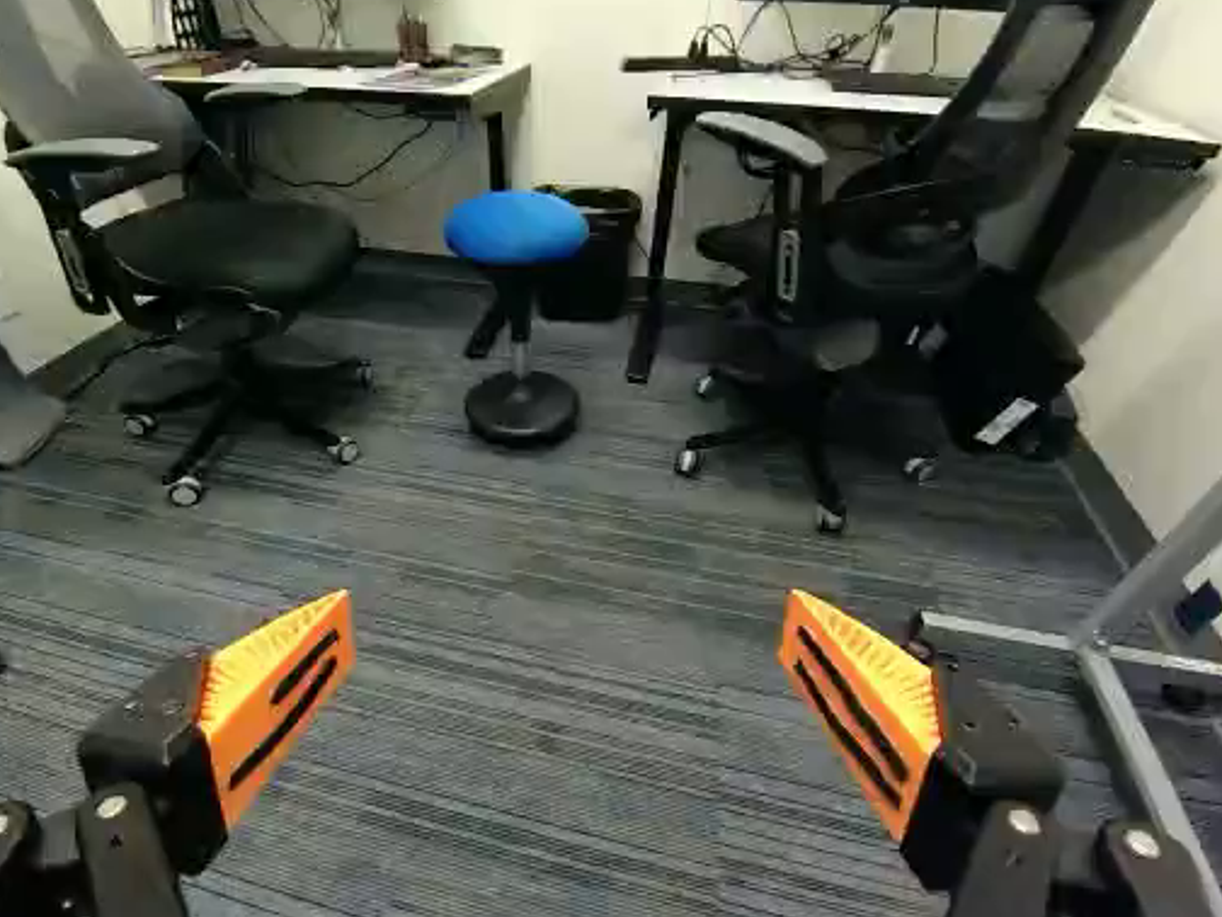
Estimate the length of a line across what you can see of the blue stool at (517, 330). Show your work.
True size ≈ 59.8 cm
Edge pixels: (517, 192), (517, 445)
Apparent size = 445 − 192 = 253 px
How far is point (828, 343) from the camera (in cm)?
132.4
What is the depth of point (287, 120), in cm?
214.0
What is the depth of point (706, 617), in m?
1.18
